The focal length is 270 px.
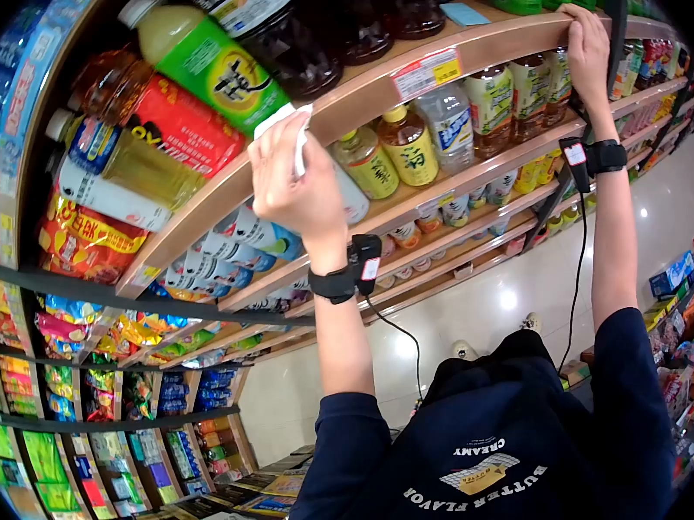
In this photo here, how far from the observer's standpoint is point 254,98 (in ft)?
0.65

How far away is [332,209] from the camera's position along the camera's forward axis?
0.23 metres

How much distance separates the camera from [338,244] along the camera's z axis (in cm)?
25.3

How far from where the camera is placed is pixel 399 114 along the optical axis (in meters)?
0.28

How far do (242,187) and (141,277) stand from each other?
235 millimetres

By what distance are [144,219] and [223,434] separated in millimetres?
1723

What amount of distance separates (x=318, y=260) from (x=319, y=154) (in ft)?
0.33

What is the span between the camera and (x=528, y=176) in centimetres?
49.3

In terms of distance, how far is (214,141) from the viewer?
221 mm

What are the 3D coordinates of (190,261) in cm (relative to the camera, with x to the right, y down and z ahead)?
(-25.9, 0.1, 38.9)

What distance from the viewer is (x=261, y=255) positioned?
469mm

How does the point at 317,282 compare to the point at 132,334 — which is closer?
the point at 317,282

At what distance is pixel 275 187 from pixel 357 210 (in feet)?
0.83

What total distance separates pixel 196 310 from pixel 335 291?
0.51 m

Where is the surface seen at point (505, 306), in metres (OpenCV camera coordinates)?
(1.281, 0.372, 1.866)

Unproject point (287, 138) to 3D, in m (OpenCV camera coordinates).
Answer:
(-0.047, -0.097, 0.193)

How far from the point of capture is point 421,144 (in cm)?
32.2

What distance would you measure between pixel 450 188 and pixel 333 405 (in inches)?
14.17

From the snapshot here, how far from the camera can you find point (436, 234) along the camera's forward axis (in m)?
0.64
